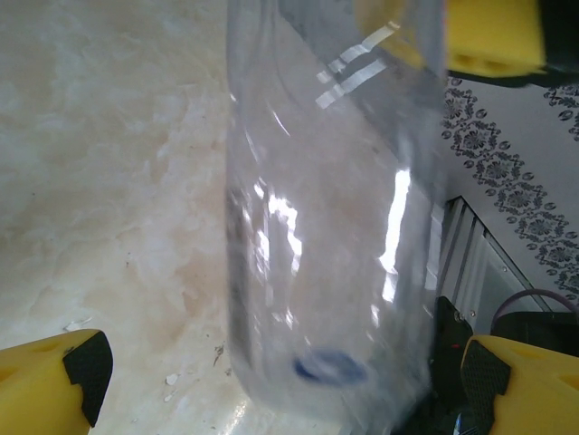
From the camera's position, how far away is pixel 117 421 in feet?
0.72

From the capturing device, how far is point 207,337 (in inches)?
10.59

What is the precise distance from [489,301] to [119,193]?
1.717 feet

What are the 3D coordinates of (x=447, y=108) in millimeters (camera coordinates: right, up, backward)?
(242, 165, -522)

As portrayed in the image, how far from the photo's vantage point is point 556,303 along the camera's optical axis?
0.60 metres

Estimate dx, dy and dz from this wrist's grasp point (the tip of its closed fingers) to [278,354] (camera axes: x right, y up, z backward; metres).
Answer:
(-0.005, -0.078, -0.204)

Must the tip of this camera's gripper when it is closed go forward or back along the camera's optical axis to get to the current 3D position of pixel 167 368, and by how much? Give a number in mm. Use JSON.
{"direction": "forward", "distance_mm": 152}

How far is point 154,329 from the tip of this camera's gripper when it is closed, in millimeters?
186

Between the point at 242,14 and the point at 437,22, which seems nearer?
the point at 437,22

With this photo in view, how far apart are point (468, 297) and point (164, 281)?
1.380ft

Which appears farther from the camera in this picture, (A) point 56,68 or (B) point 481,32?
(A) point 56,68

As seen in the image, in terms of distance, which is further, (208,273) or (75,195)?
(208,273)

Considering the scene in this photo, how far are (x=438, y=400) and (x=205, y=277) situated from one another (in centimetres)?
27.5

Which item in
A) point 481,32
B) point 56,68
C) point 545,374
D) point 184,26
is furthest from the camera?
point 184,26

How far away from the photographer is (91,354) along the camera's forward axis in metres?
0.09

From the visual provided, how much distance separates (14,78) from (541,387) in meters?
0.34

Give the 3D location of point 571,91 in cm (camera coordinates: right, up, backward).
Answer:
(35.8, 16.1, -43.8)

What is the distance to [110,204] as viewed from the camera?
0.866 feet

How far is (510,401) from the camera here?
76mm

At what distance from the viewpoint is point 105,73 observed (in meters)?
0.30

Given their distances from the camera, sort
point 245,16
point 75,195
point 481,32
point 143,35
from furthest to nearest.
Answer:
1. point 245,16
2. point 143,35
3. point 75,195
4. point 481,32

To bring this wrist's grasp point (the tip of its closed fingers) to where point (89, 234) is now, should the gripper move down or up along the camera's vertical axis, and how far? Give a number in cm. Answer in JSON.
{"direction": "up", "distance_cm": 2.5}

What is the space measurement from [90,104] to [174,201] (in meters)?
0.10

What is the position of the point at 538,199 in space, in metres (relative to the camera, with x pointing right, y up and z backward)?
(0.385, 0.031, -0.531)

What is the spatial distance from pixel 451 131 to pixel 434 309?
0.893ft

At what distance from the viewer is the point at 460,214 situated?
22.47 inches

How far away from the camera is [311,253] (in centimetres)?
35.6
